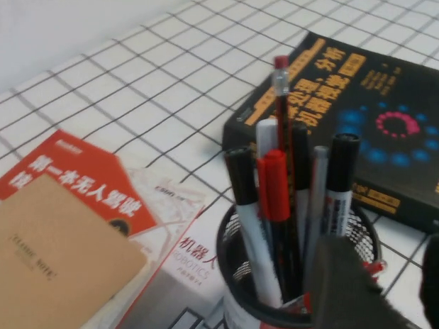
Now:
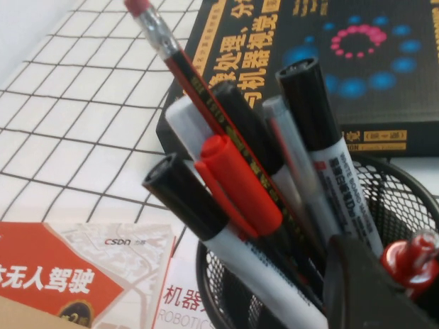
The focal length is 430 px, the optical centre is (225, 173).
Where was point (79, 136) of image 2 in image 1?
[162, 103]
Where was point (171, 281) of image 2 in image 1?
[189, 235]
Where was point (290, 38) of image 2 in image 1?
[350, 101]
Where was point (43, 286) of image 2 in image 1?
[102, 199]
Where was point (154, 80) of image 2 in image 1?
[234, 86]
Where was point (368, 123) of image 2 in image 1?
[377, 184]
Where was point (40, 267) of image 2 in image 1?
[104, 185]
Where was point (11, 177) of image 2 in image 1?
[100, 112]
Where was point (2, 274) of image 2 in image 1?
[74, 178]
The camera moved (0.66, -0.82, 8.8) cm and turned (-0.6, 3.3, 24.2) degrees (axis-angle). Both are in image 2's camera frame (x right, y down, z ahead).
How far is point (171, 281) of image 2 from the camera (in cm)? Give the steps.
Match in image 1: (189, 235)
Lens distortion: small
Without the rotation = (189, 235) rotated by (0.6, -3.3, -24.2) degrees = (193, 245)
Shift in y = 245 - 281 = -36 px
Pixels from centre = 245 - 173 = 72 px
Depth = (focal length * move down - pixels from centre * move ahead) / shift = (430 * (-0.82) - 72 * 8.8) / (-36) = (-352.6 - 633.6) / (-36) = -986.2 / (-36) = 27.4 cm
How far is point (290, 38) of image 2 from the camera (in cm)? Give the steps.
Match in image 1: (350, 101)
Lens distortion: small
Without the rotation = (350, 101) rotated by (0.6, -3.3, -24.2) degrees = (284, 58)
Shift in y = 58 - 38 = 20 px
Pixels from centre = 58 - 173 = -115 px
Depth = (focal length * move down - pixels from centre * move ahead) / shift = (430 * (-0.82) - (-115) * 8.8) / 20 = (-352.6 - (-1012)) / 20 = 659.4 / 20 = 33.0 cm
